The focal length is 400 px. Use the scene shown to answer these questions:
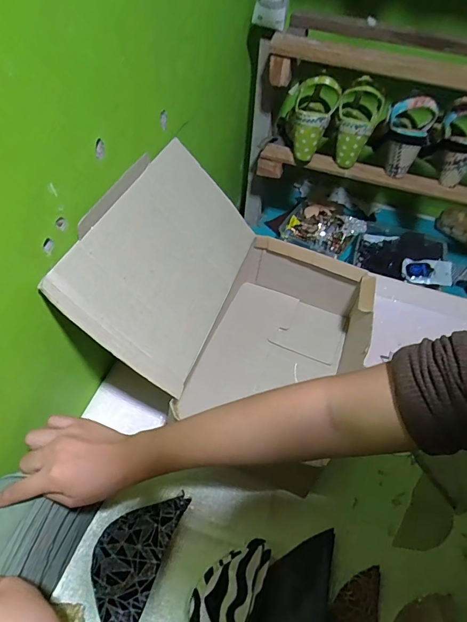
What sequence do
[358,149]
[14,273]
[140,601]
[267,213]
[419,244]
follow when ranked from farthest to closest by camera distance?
1. [267,213]
2. [419,244]
3. [358,149]
4. [140,601]
5. [14,273]

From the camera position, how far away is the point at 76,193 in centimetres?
39.1

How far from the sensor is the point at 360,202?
112.1 centimetres

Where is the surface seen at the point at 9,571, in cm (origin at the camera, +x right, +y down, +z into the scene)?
(-20.2, 23.5, 36.0)

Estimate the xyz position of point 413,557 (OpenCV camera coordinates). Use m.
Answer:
(0.212, 0.290, 0.470)

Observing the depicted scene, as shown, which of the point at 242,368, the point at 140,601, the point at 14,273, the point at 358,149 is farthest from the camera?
the point at 358,149

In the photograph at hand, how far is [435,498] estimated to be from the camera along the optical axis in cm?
50.9

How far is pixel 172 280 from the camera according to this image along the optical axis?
1.648 feet

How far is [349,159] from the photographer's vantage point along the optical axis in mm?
756

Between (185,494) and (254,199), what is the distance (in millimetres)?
705

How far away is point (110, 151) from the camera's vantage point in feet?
1.43

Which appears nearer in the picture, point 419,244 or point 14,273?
point 14,273

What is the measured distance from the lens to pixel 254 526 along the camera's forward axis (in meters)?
0.48

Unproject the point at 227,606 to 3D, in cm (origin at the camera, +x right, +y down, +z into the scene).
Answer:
(-0.6, 26.8, 36.2)

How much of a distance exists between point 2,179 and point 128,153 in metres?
0.20

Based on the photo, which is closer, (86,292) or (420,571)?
(86,292)

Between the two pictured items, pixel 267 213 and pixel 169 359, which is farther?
pixel 267 213

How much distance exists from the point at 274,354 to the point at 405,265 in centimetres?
42.3

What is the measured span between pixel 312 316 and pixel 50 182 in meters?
0.46

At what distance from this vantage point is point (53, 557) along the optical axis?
41.0 cm

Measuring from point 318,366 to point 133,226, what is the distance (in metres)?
0.35

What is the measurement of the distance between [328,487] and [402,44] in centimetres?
75.6

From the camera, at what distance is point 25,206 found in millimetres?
333
